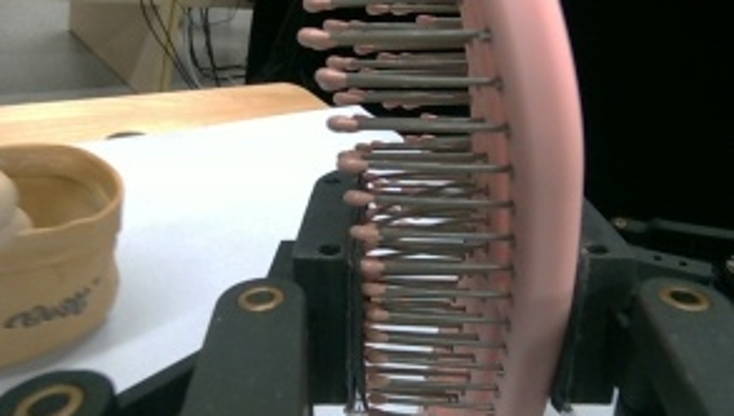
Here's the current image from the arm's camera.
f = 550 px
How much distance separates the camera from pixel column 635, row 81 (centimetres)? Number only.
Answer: 103
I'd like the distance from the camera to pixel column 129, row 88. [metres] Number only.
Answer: 1.71
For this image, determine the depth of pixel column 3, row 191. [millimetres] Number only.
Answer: 202
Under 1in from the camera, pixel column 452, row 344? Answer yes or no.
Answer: no
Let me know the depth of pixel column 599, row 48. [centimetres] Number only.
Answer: 106
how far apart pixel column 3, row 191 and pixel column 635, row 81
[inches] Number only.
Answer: 43
